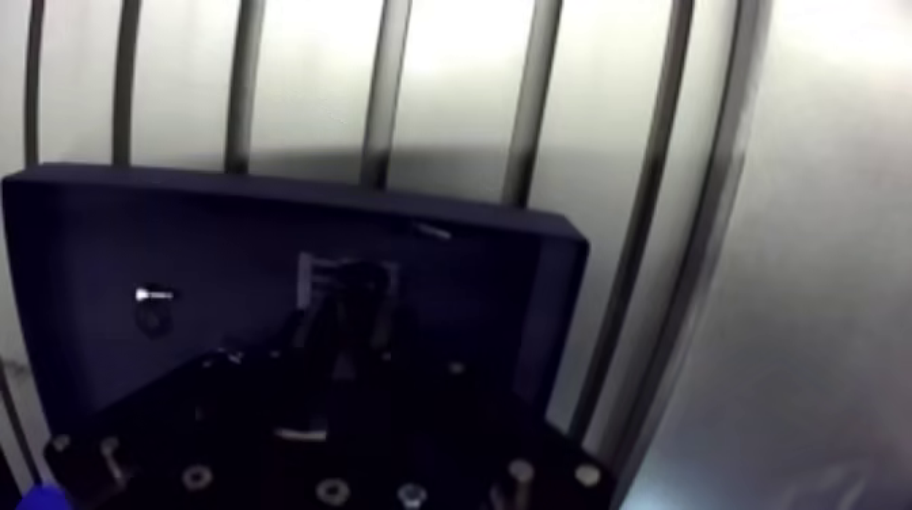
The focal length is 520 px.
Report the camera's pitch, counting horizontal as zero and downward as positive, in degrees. 71 degrees.
